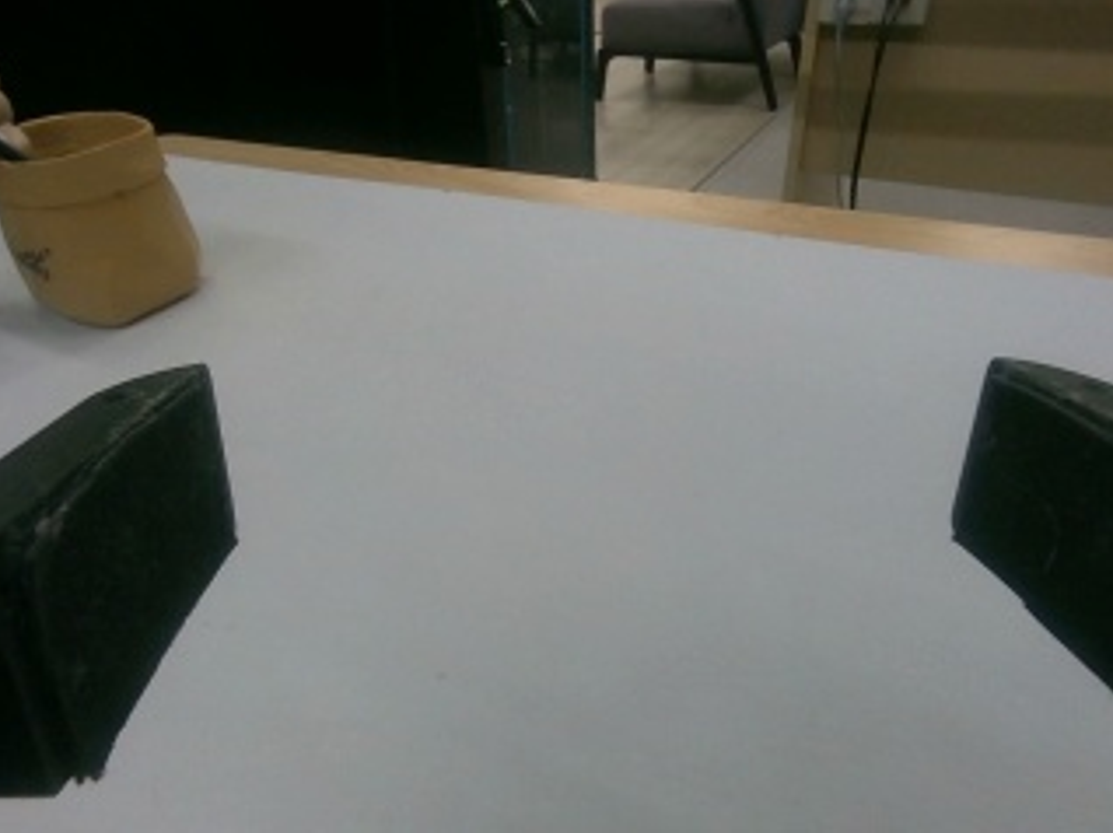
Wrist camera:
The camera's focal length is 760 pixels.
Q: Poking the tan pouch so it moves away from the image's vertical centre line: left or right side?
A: right
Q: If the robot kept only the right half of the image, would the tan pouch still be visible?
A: no
